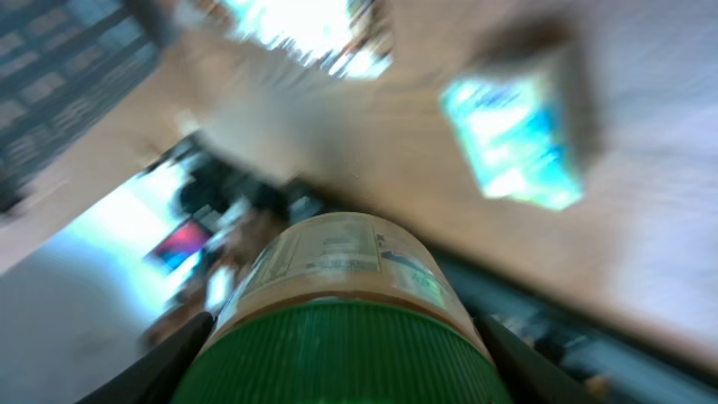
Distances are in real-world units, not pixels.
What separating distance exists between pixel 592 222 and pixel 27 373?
4.570 m

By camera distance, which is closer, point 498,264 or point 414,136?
point 414,136

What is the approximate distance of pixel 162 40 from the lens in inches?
17.30

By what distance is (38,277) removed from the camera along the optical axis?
316.6 cm

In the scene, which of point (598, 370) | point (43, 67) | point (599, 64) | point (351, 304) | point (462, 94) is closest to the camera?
point (351, 304)

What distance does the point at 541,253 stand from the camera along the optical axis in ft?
0.908

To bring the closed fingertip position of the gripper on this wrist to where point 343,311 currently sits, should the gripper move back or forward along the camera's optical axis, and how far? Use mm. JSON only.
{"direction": "back", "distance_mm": 29}

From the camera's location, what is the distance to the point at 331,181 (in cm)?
47.4

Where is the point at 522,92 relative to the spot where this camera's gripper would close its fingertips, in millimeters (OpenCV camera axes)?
(71, -81, 59)

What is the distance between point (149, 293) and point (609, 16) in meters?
4.428

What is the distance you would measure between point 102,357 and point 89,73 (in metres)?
4.284

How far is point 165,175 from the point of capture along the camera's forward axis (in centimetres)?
374.8

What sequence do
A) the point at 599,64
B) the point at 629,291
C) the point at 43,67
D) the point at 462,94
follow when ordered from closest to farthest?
the point at 599,64
the point at 462,94
the point at 629,291
the point at 43,67

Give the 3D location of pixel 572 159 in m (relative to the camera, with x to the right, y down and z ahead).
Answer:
(0.104, -0.019, 0.173)

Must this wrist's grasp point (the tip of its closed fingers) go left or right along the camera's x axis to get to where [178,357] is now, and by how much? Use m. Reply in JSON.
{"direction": "left", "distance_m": 0.035}

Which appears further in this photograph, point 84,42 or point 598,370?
point 84,42

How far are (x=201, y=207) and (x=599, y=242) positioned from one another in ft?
12.989

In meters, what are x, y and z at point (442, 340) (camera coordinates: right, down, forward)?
(0.016, 0.025, 0.066)

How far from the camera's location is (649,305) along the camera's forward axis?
239 millimetres

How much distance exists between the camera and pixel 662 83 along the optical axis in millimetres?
141

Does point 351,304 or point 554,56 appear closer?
point 351,304

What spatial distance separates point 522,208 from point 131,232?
4130 millimetres

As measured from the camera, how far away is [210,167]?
3.866m

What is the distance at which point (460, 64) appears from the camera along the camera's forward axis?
20.0cm

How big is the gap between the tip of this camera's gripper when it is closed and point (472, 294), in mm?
299

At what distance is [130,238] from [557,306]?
4115 millimetres

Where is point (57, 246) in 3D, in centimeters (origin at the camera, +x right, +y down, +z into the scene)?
(-267.2, 41.4, 322.6)
